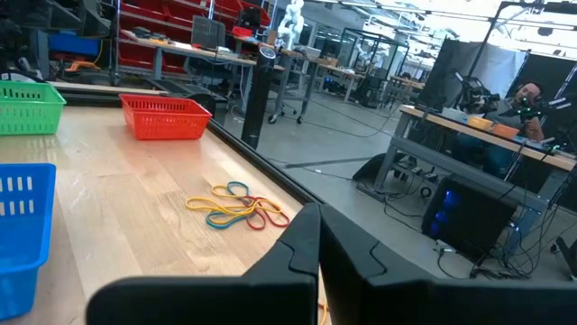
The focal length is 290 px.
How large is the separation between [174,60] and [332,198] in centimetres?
242.6

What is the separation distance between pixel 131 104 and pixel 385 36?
15.865 feet

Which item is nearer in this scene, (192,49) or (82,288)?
(82,288)

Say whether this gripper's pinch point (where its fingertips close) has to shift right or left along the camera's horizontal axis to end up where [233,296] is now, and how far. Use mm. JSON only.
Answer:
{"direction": "left", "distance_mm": 17}

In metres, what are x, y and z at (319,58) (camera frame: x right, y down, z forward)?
(0.432, -1.501, 4.186)

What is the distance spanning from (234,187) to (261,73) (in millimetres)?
1748

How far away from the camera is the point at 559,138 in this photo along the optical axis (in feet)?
6.689

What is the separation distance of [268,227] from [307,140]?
352.9 cm

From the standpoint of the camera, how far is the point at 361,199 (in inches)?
104.34

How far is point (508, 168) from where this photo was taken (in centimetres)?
199.4

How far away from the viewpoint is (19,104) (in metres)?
0.421

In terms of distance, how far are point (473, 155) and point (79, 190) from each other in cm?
244.8

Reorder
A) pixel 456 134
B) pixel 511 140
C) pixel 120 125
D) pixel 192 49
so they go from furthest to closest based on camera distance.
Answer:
pixel 192 49 > pixel 456 134 > pixel 511 140 > pixel 120 125

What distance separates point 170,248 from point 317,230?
0.276 metres

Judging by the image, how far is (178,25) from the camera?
3316 millimetres

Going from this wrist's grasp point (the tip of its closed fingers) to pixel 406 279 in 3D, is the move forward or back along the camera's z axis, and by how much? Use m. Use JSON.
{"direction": "back", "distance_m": 0.053}

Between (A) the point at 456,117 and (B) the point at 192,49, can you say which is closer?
(A) the point at 456,117

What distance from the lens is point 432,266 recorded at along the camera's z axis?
194.1cm

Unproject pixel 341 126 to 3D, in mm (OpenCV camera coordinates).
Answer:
(818, -571, 4627)

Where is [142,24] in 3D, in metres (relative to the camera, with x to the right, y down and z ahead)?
(-1.642, -1.545, 3.240)

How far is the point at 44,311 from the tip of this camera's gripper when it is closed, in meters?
0.244

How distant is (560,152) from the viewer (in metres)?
2.029

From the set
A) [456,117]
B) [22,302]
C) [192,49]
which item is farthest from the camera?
[192,49]

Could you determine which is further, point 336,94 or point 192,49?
point 336,94

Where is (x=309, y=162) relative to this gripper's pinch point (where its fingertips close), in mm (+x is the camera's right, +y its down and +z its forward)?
(206, -29, 3044)

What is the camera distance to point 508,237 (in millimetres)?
2109

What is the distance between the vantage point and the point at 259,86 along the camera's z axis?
2.120 meters
